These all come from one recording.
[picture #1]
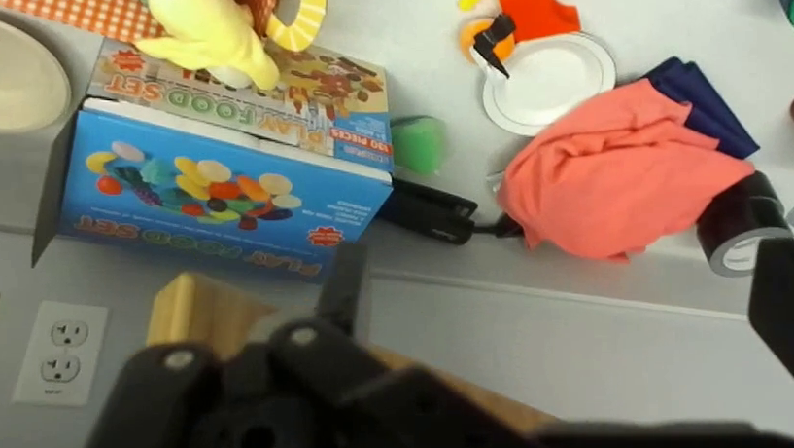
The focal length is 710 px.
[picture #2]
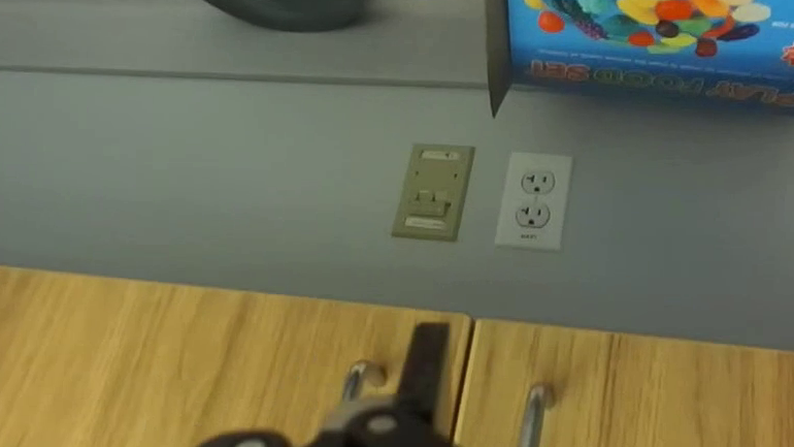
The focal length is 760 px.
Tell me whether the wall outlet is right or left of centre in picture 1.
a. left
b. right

a

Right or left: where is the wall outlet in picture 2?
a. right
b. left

a

